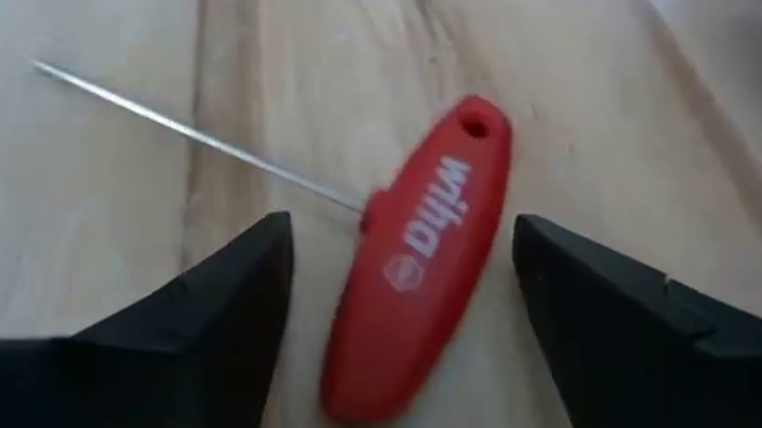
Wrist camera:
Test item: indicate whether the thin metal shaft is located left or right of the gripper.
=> Easy: left.
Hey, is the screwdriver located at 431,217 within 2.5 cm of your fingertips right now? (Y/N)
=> Y
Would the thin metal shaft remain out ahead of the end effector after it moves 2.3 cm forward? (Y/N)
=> Y
